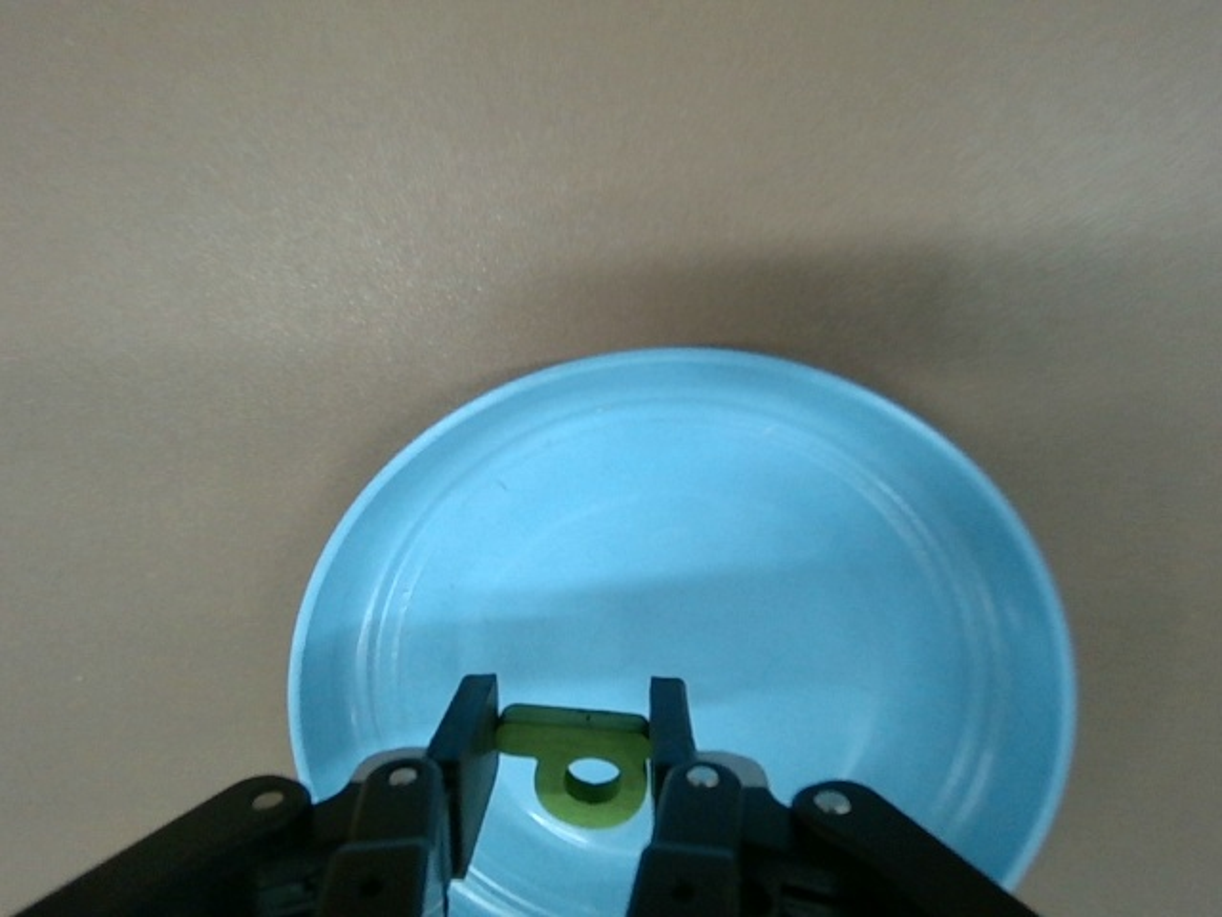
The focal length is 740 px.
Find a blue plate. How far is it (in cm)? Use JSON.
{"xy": [736, 524], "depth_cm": 19.7}
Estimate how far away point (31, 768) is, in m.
0.229
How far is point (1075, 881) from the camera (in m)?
0.225
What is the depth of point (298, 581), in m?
0.211
